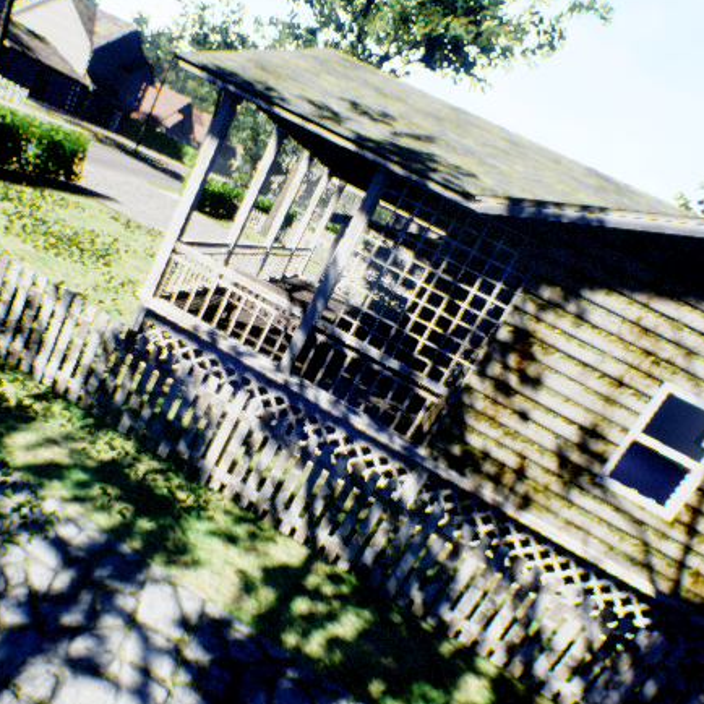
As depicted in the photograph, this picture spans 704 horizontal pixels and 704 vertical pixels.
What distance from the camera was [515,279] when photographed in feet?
26.8

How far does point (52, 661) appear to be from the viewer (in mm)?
3548

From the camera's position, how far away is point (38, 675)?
3.42 meters

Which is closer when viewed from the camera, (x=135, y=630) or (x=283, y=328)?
(x=135, y=630)

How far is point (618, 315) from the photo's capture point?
7.07 meters

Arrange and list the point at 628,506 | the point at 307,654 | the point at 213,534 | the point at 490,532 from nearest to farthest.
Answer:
1. the point at 307,654
2. the point at 213,534
3. the point at 628,506
4. the point at 490,532

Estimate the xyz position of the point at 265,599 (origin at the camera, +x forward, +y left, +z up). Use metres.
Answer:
(5.15, 0.87, -2.40)

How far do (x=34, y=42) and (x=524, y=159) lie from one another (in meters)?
54.5

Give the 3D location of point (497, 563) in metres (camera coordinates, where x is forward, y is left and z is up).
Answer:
(5.84, -1.51, -2.23)

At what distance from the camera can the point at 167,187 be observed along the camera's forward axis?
31.6m

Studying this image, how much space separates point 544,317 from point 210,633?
5468 millimetres

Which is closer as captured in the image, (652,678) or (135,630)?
(135,630)

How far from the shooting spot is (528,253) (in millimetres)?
8273

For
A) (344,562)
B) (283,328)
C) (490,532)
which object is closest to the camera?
(344,562)

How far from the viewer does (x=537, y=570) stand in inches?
228

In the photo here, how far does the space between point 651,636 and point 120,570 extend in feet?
17.6

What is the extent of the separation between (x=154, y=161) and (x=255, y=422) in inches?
1843

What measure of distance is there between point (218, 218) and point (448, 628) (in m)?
28.4

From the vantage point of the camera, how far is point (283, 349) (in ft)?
30.4

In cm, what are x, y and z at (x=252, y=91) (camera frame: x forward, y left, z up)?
(658, 133, 345)

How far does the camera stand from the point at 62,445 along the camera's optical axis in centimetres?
553

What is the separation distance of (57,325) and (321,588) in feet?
14.4

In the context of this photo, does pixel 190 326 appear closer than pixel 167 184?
Yes
